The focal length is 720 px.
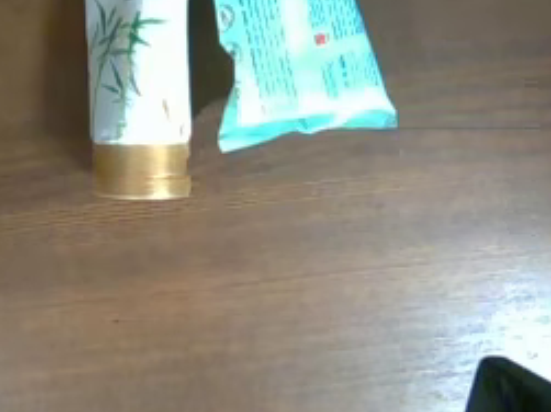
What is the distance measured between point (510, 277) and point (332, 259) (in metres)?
0.099

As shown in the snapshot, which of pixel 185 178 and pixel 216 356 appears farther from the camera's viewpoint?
pixel 216 356

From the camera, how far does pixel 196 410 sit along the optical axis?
410mm

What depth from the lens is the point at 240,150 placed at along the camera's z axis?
0.381 meters

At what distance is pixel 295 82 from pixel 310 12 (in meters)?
0.033

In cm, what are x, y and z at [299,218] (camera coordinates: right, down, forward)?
(1.1, 0.6, 39.6)

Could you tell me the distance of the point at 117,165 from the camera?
1.055 feet

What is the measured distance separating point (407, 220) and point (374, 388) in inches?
3.87

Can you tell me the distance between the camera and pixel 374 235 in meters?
0.408

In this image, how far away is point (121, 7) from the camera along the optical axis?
1.021ft

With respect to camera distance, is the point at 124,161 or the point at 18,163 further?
the point at 18,163

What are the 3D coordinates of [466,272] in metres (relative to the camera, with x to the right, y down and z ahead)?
(0.101, 0.035, 0.424)

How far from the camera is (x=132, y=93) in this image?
31.3 cm

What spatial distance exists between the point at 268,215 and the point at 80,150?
0.351 ft

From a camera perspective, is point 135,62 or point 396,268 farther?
point 396,268

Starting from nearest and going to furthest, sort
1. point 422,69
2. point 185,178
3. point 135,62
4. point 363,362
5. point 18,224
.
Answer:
point 135,62 → point 185,178 → point 18,224 → point 422,69 → point 363,362

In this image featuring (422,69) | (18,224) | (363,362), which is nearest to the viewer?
(18,224)

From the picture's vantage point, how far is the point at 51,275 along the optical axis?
14.73 inches

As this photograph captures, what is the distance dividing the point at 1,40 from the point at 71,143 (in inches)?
2.54

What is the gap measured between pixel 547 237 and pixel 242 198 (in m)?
0.169

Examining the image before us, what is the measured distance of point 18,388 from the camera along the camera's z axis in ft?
1.262

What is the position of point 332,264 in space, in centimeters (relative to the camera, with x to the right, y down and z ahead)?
(2.9, 3.1, 40.6)

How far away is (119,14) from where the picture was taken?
312 mm
